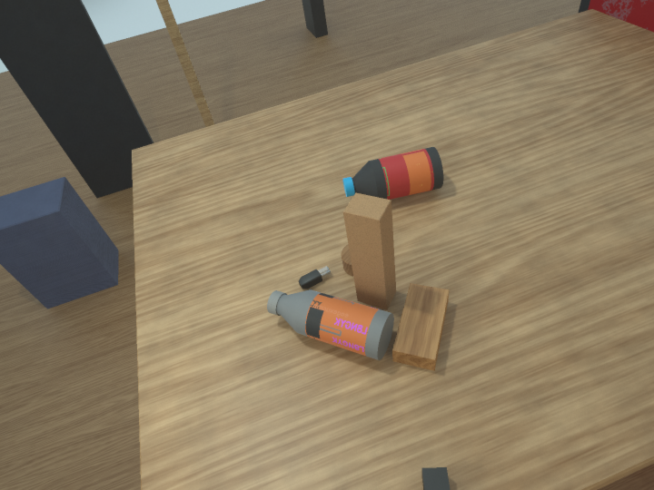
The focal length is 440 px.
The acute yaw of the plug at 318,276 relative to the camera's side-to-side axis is 29 degrees.
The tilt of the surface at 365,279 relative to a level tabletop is 90 degrees.
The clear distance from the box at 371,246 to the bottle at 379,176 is 14.6 cm.
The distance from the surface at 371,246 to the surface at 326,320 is 10.2 cm.
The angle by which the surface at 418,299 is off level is 0 degrees.
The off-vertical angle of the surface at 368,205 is 90 degrees.
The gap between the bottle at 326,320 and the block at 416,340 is 0.8 cm.
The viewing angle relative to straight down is 44 degrees.
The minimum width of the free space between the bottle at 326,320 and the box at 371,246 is 2.4 cm.
